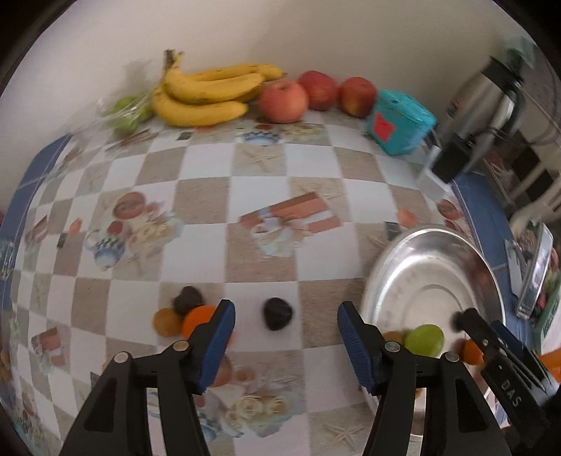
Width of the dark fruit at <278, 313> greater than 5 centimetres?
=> No.
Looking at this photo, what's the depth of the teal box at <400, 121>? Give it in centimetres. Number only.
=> 23.0
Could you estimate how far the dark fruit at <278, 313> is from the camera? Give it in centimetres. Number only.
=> 16.2
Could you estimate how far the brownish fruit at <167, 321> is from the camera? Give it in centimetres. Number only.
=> 14.9
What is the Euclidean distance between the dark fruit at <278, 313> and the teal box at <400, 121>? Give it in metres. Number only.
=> 0.288
